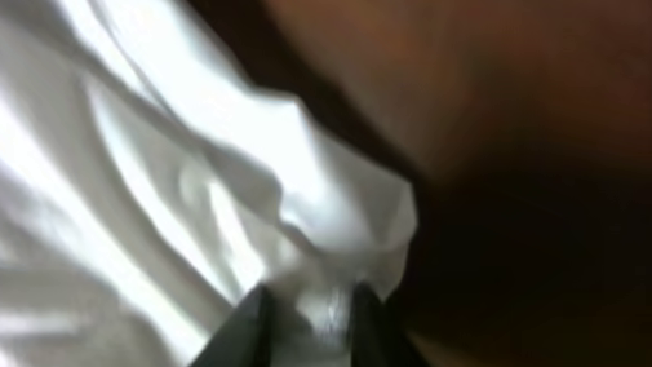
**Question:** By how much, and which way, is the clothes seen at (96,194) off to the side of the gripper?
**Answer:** 6 centimeters left.

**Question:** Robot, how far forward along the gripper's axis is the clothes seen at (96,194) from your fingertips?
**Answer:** 3 centimeters.

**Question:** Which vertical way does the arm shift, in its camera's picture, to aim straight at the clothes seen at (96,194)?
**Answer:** Up.

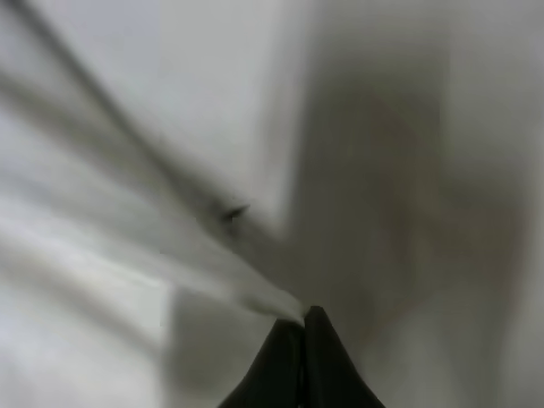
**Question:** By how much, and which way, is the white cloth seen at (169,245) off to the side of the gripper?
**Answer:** 4 centimeters left.

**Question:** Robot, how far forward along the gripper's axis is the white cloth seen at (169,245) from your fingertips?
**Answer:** 2 centimeters.

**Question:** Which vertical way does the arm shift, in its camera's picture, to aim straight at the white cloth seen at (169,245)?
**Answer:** Up.

